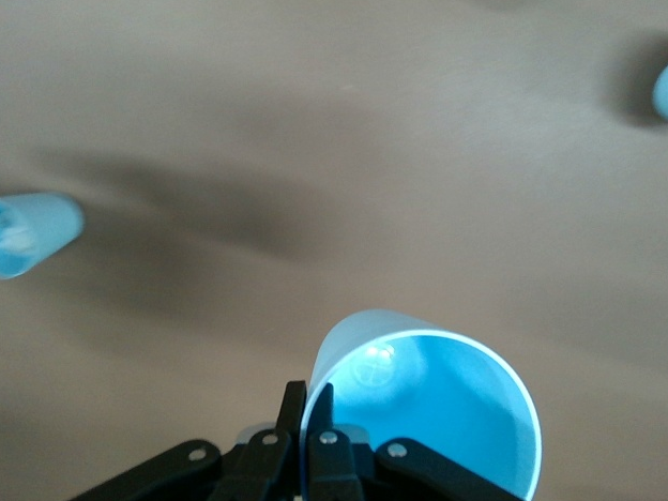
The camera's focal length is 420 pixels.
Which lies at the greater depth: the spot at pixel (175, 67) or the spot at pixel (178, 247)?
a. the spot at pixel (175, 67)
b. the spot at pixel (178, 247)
b
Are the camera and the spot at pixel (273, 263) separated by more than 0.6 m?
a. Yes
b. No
b
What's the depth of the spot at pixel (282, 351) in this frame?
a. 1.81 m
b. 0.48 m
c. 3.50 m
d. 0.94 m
b
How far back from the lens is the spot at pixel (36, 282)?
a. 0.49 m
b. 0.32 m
a
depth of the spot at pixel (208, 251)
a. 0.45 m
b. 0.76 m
a
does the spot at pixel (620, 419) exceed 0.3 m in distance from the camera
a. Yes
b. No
a
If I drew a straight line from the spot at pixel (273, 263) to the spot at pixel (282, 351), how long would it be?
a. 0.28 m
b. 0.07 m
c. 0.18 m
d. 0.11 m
d
